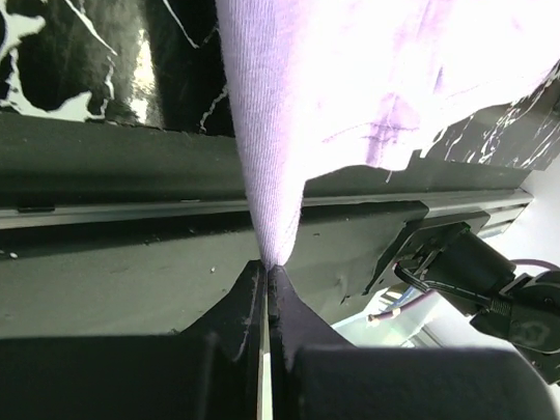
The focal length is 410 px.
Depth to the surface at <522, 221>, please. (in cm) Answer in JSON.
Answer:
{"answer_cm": 62.4}
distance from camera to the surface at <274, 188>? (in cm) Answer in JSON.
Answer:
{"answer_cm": 12.5}
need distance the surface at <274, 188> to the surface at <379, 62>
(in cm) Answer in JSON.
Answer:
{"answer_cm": 7.0}
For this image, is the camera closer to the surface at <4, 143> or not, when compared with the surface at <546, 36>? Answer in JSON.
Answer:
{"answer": true}
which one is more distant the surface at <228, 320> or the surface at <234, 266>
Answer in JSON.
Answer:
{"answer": "surface at <234, 266>"}
